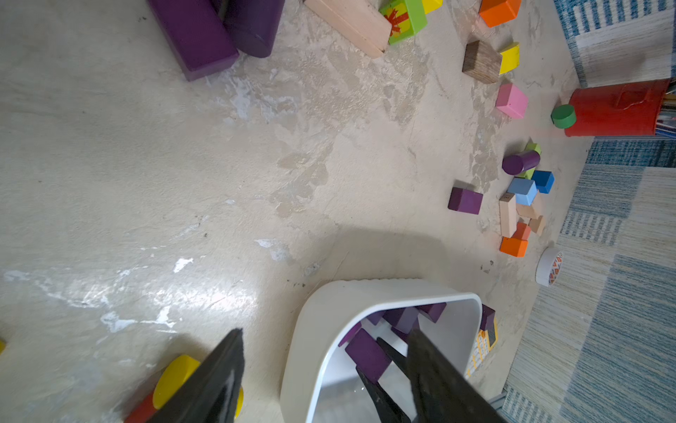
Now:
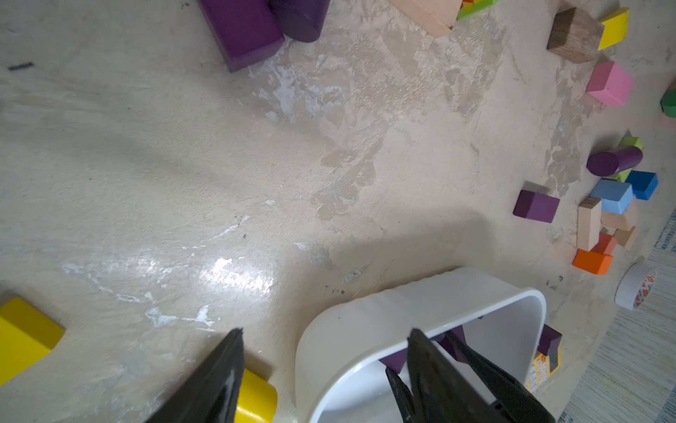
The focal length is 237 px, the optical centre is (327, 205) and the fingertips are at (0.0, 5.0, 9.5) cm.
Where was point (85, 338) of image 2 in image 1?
[30, 351]
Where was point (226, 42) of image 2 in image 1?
[184, 54]
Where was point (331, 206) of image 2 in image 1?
[289, 204]
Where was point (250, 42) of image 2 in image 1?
[207, 55]
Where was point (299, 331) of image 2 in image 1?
[263, 326]
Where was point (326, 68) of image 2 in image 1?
[279, 80]
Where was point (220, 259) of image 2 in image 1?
[181, 259]
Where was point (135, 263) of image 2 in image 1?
[89, 267]
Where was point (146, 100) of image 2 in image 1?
[102, 105]
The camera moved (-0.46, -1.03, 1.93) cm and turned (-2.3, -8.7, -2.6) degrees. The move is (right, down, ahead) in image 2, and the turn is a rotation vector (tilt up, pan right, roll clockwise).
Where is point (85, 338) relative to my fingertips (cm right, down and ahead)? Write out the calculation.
Match in image 1: (30, 351)
Lens distortion: small
Corrected for the turn = (30, 351) rotated by (2.3, 8.7, 2.6) degrees = (108, 307)
Disparity in y = 307 - 338 = -31 px
Pixels from centre = 307 - 205 = 102 px
Depth = (focal length · move down - pixels from centre · move ahead) / disparity = (237 · (-1.03) - 102 · 1.93) / (-31) = (-244.11 - 196.86) / (-31) = -440.97 / (-31) = 14.2 cm
Right of the camera ≈ -14.5 cm
Down from the camera ≈ 7.5 cm
Offset = (right, down, depth) - fingertips = (-14.5, 7.5, 14.2) - (0.0, 5.0, 9.5) = (-14.5, 2.5, 4.7) cm
Is that point where the fingertips would close? no
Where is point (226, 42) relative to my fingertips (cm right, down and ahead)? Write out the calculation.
Match in image 1: (184, 54)
Lens distortion: small
Corrected for the turn = (184, 54) rotated by (2.3, 8.7, 2.6) degrees = (233, 47)
Disparity in x = 233 - 226 = 7 px, too small to triangulate
Depth ≈ 11.2 cm
Right of the camera ≈ -4.7 cm
Down from the camera ≈ -7.2 cm
Offset = (right, down, depth) - fingertips = (-4.7, -7.2, 11.2) - (0.0, 5.0, 9.5) = (-4.7, -12.2, 1.7) cm
Is that point where the fingertips would close? no
